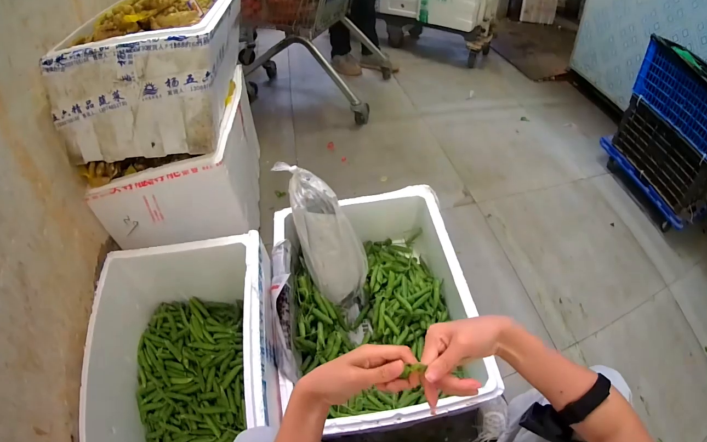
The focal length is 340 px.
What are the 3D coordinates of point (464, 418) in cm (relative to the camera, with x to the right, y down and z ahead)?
(26.4, 50.8, 71.7)

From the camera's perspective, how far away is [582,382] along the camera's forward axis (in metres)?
0.271

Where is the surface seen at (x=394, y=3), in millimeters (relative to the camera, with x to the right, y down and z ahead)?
(210, -1325, 1728)

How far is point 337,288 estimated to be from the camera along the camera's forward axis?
2.741 feet

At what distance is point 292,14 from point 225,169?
2.858 feet

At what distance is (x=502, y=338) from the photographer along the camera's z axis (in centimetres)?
32.8

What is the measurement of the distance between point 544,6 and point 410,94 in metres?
2.033

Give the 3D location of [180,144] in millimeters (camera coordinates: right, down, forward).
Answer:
(-402, -167, 684)

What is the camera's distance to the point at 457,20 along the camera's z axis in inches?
61.84

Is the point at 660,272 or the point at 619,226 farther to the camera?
the point at 619,226

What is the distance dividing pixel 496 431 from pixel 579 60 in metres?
2.078

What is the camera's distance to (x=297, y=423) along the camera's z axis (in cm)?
31.7

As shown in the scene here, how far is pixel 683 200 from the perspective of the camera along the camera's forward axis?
0.830m

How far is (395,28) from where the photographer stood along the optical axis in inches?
75.21

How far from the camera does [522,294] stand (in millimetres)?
900

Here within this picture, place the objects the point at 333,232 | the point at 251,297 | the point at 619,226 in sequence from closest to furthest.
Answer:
the point at 251,297 < the point at 333,232 < the point at 619,226

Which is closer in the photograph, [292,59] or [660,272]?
[660,272]

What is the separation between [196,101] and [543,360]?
2.426ft

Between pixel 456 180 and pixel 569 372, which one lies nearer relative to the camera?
pixel 569 372

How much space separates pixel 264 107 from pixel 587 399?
5.694ft

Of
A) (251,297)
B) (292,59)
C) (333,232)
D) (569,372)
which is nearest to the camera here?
(569,372)

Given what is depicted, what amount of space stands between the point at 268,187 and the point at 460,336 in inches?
40.89

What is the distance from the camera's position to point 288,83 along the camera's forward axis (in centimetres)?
181.1
